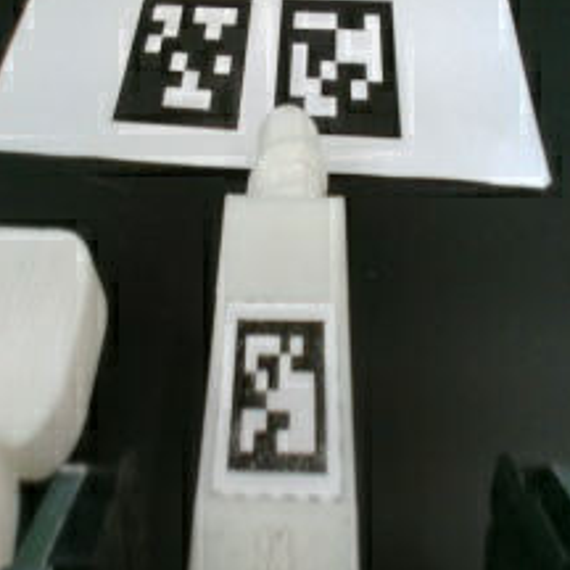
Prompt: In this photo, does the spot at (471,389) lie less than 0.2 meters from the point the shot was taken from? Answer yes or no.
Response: Yes.

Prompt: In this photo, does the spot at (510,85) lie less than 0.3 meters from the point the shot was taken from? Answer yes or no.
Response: Yes.

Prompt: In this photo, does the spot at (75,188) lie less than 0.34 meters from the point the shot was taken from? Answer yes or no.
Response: Yes.

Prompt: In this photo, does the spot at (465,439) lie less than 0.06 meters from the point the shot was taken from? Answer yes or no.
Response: No.

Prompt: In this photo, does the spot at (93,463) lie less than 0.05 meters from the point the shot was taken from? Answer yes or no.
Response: No.

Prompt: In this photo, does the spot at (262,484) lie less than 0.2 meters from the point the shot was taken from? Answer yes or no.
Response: Yes.

